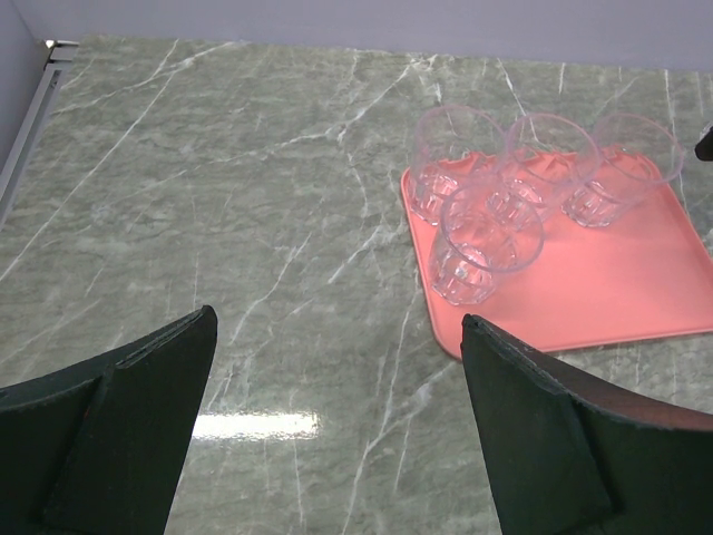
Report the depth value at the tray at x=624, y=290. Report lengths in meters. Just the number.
0.43
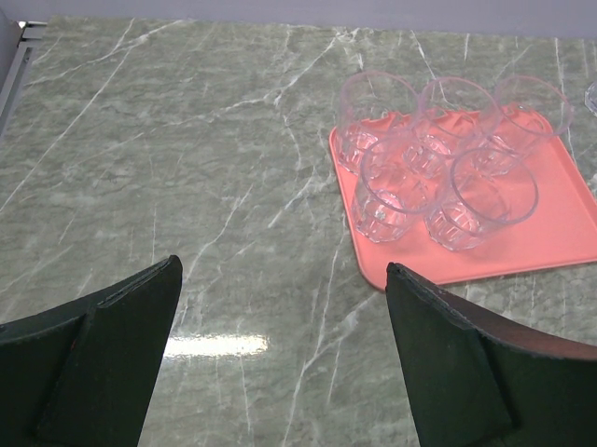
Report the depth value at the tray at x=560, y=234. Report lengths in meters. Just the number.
0.42
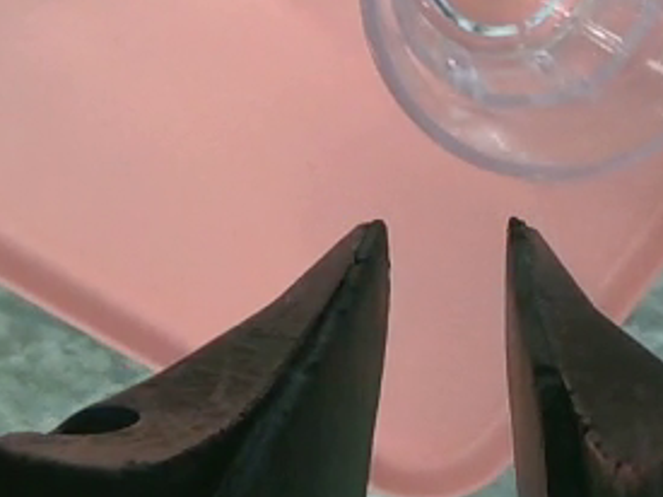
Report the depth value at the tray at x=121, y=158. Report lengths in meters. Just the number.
0.29
